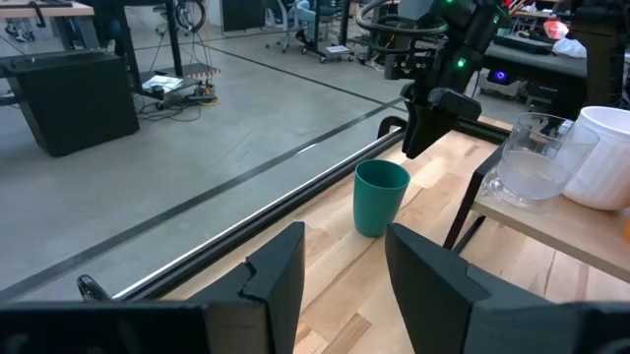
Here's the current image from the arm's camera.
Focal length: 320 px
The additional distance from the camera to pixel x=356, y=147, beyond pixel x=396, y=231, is 2.4 m.
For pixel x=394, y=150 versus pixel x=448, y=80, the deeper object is pixel x=394, y=150.
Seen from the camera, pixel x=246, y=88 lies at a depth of 3.4 m.
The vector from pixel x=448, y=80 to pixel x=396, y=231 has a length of 0.4 m.
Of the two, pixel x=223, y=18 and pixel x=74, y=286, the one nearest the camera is pixel x=74, y=286.
